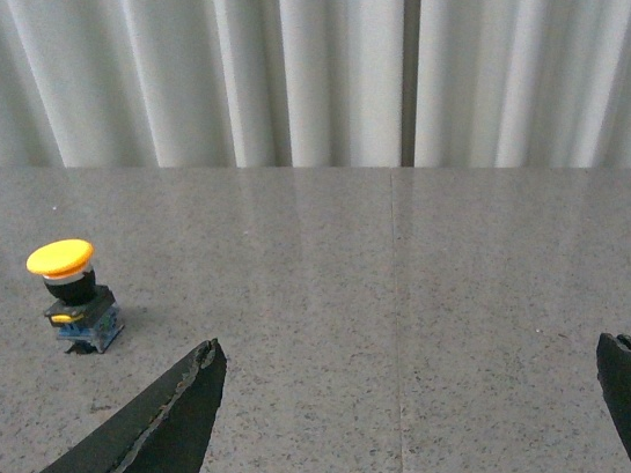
**Question:** What's the camera's distance to the yellow cap located at x=59, y=259?
A) 11.7 inches
B) 6.5 inches
**Answer:** A

**Question:** To grasp the yellow cap located at x=59, y=259, what opening width is needed?
A) 2.4 inches
B) 1.5 inches
C) 3.8 inches
**Answer:** B

